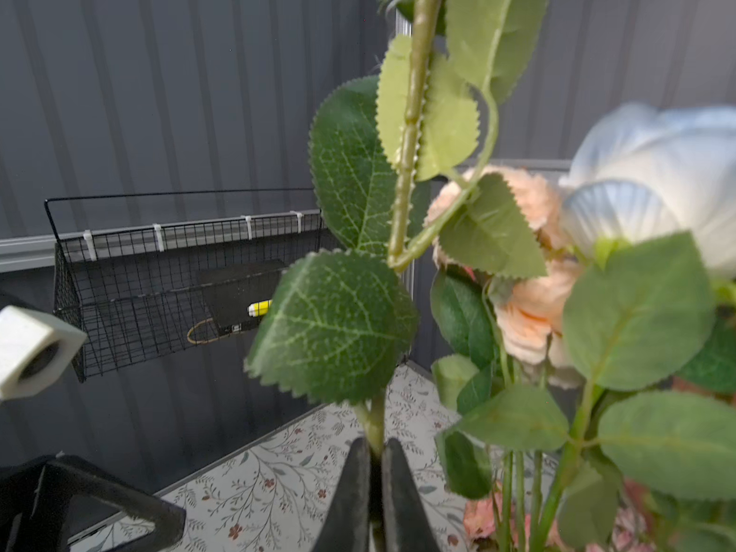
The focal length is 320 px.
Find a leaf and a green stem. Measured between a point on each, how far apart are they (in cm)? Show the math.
Leaf: pixel (684, 444), depth ≈ 10.6 cm
Green stem: pixel (424, 32), depth ≈ 7.2 cm
Gap in the image plane ≈ 14.1 cm
Depth gap = 10.6 - 7.2 = 3.4 cm
Total distance = sqrt(gap in the image plane^2 + depth gap^2) = sqrt(14.1^2 + 3.4^2) = 14.5 cm
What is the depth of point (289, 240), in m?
0.582
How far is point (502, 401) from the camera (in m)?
0.141
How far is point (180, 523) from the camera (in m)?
0.184
